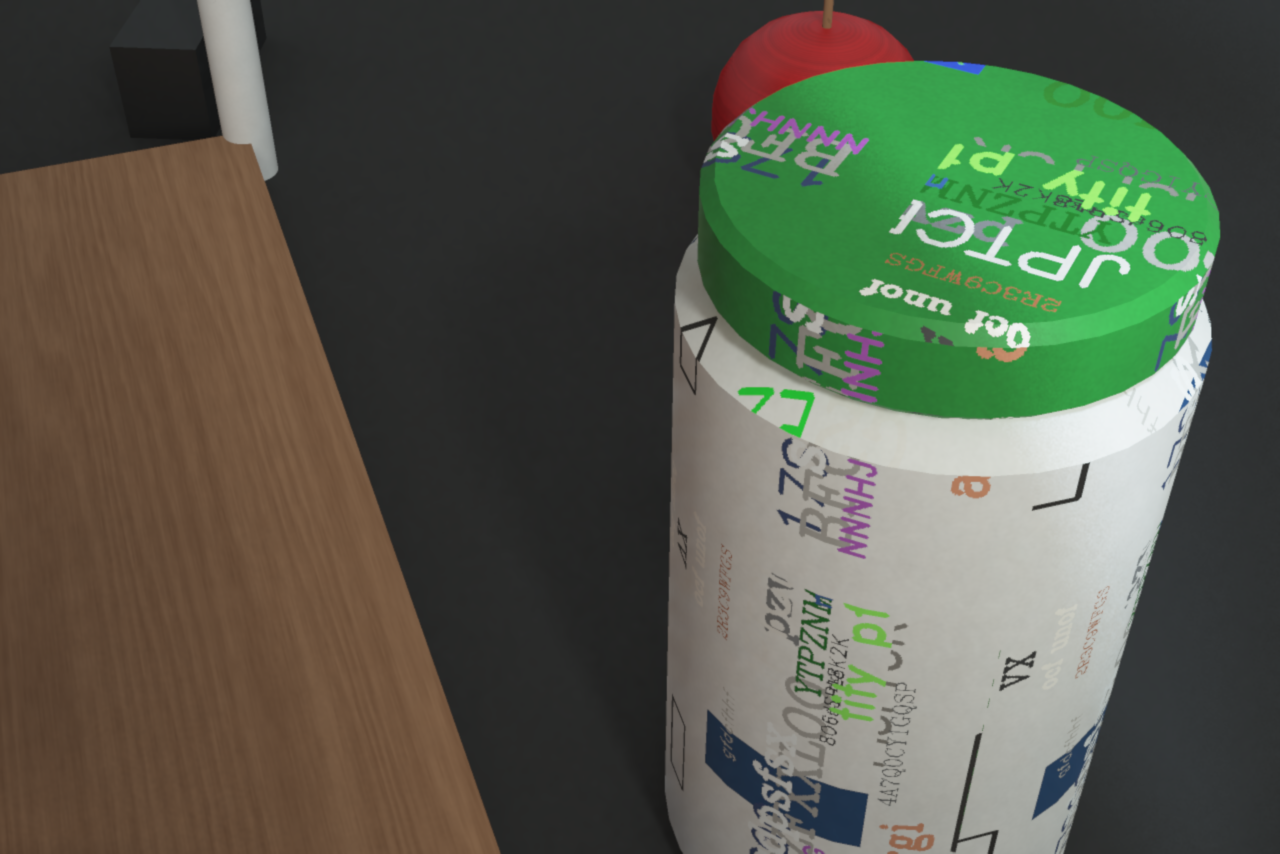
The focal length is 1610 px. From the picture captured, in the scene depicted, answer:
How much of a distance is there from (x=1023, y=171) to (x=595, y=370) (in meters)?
0.202

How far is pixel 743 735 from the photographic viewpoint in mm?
252

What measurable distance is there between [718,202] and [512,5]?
1.226 feet

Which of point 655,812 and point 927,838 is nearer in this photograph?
point 927,838

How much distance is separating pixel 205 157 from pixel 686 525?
27.1cm

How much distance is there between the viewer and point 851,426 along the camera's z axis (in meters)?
0.205

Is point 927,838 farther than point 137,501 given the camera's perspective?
No

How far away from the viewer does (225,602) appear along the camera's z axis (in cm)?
33.0

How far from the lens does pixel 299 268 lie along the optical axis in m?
0.443

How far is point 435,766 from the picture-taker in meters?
0.299

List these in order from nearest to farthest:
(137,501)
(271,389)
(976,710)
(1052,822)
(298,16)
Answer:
(976,710), (1052,822), (137,501), (271,389), (298,16)

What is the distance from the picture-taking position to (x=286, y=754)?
0.301m

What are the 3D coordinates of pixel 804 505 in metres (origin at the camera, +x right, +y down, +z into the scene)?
(0.022, 0.010, 0.214)

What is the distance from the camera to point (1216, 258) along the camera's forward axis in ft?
1.468

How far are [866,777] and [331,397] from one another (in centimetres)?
18.4

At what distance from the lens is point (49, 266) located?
0.421m

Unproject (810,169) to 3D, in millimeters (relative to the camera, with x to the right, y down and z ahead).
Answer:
(23, -35, 219)
